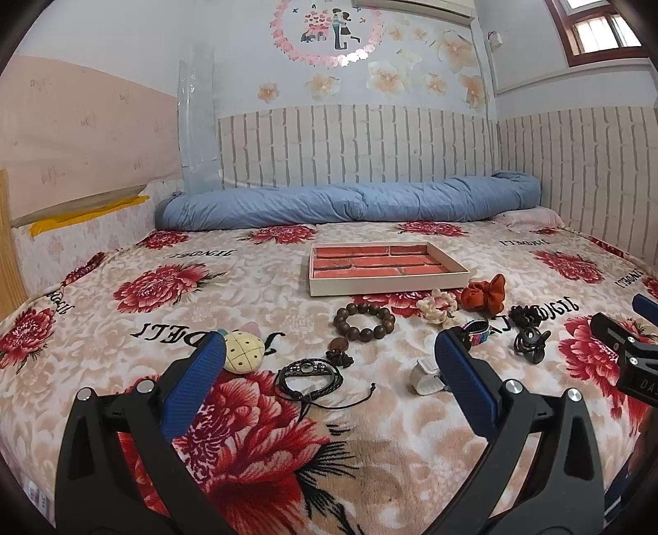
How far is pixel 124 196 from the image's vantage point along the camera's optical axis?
0.805m

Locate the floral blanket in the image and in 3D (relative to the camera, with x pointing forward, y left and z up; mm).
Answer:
(255, 460), at (161, 63, -170)

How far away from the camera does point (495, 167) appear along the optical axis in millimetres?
1394

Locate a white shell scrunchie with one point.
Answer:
(436,309)

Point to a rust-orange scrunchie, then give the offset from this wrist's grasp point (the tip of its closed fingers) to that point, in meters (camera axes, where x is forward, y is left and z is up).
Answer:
(485, 293), offset (0.260, -0.281, -0.022)

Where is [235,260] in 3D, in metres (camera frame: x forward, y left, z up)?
(0.679, 0.260, 0.005)

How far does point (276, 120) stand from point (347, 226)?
83.5 cm

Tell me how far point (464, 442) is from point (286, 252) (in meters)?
0.637

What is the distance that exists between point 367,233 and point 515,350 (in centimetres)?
67.8

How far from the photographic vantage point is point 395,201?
1062 mm

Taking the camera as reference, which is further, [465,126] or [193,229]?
[465,126]

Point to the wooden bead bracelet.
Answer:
(364, 321)

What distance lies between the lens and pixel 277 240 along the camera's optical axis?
85.3 centimetres

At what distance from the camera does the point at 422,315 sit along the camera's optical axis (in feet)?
1.292

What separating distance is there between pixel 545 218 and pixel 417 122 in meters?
0.926

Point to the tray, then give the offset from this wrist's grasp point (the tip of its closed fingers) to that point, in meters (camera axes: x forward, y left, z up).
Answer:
[389, 283], offset (0.335, -0.113, -0.006)

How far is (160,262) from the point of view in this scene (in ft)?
2.278

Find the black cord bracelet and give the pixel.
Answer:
(311, 377)

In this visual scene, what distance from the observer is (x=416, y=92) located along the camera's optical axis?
1.242 meters

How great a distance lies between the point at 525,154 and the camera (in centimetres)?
108.4

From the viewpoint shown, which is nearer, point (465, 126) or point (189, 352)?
point (189, 352)

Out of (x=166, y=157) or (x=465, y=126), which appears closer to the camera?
(x=166, y=157)

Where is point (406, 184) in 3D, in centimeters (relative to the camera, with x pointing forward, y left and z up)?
(119.8, -39.0, 39.2)
